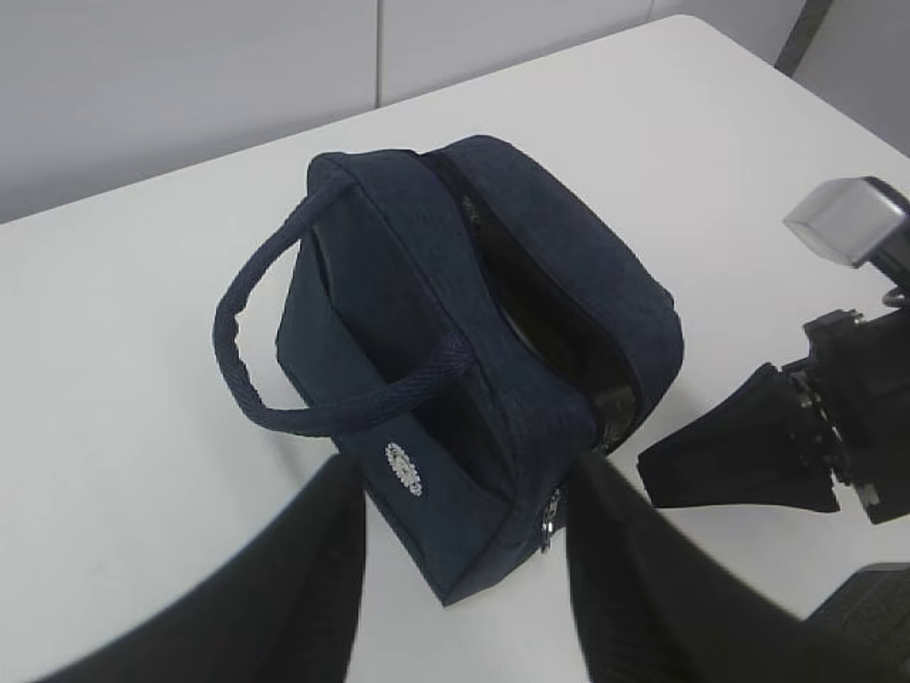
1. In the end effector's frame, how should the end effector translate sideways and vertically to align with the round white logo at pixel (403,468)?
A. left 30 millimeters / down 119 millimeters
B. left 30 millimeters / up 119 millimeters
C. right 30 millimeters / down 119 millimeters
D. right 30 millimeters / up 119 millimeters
A
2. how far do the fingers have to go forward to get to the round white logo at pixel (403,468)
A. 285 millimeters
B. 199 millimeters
B
